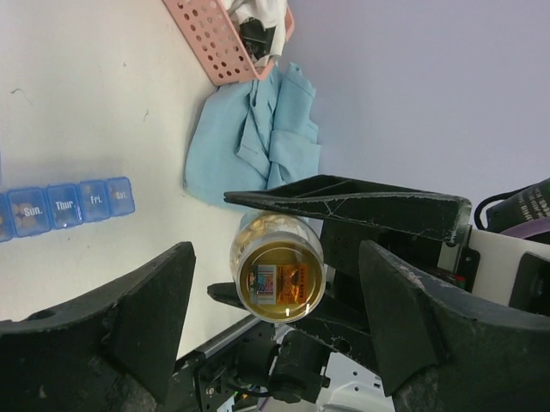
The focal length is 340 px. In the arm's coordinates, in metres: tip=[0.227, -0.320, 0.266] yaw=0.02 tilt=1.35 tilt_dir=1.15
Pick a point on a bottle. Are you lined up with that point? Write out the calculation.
Bottle: at (276, 257)
Going straight down, the gripper lands at: (274, 248)
Offset right in the image ≈ -0.002 m
Offset up in the image ≈ -0.004 m
Image right, in the arm's axes = (cos(yaw), sin(yaw)) = (cos(0.02), sin(0.02)) = (1.000, 0.020)
Image up, in the arm's axes = (-sin(yaw), cos(yaw)) = (-0.020, 1.000)
Move = offset right * image right + offset up * image up = -0.002 * (1.000, 0.020) + (-0.004) * (-0.020, 1.000) = (-0.002, -0.004) m
Target = tip + move = (0.227, -0.320) + (-0.002, -0.004) = (0.225, -0.324) m
Distance to move = sqrt((-0.002)^2 + (-0.004)^2) = 0.004 m
Lined up (within 0.02 m)? 0.004 < 0.02, so yes
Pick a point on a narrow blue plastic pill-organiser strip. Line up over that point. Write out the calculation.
Narrow blue plastic pill-organiser strip: at (31, 210)
Going straight down, the gripper lands at: (274, 248)
Offset right in the image ≈ 0.008 m (measured parallel to the ground, though from here the point appears left of the landing spot)
Offset up in the image ≈ 0.041 m
Image right, in the arm's axes = (cos(yaw), sin(yaw)) = (cos(0.02), sin(0.02)) = (1.000, 0.020)
Image up, in the arm's axes = (-sin(yaw), cos(yaw)) = (-0.020, 1.000)
Move = offset right * image right + offset up * image up = 0.008 * (1.000, 0.020) + 0.041 * (-0.020, 1.000) = (0.007, 0.041) m
Target = tip + move = (0.227, -0.320) + (0.007, 0.041) = (0.234, -0.279) m
Distance to move = sqrt(0.007^2 + 0.041^2) = 0.042 m
Lined up before moving (within 0.02 m)? 0.042 >= 0.02, so no
